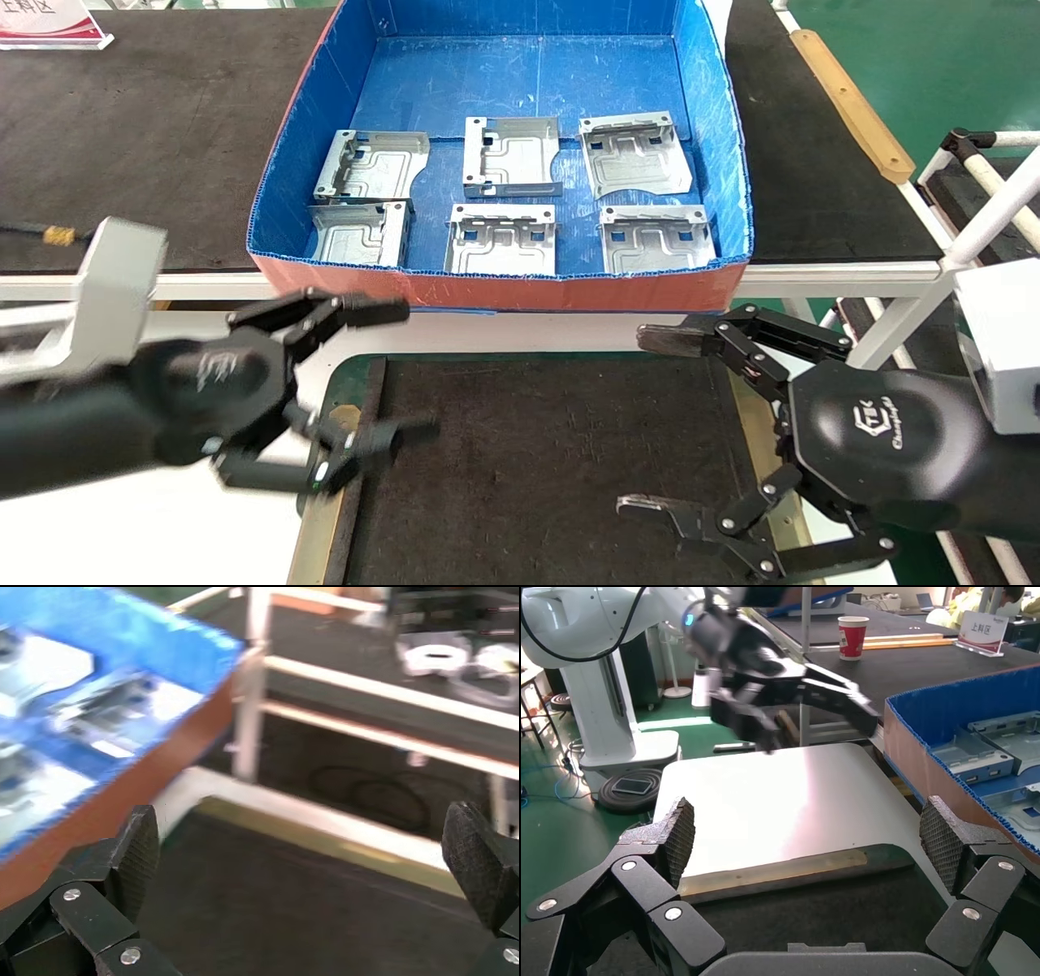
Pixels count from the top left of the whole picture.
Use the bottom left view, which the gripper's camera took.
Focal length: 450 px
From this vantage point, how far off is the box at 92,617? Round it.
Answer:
47 centimetres
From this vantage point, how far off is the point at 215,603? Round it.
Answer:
150 centimetres
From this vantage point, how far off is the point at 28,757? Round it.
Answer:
35 centimetres
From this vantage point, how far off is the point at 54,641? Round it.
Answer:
50 centimetres
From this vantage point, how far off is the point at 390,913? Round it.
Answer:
56 centimetres
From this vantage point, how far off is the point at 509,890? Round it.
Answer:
11 centimetres
